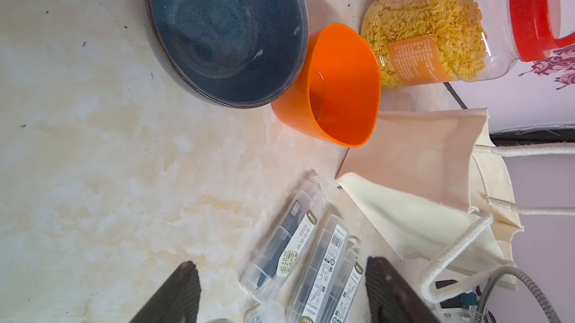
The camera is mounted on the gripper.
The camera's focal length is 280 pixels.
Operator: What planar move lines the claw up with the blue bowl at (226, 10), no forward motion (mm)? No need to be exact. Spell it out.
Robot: fifty-two millimetres left; fifty-nine millimetres up
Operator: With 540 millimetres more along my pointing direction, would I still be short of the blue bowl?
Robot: nope
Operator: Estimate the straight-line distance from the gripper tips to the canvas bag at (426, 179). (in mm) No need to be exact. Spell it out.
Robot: two hundred fifty-eight millimetres
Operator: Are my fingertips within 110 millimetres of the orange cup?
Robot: nope
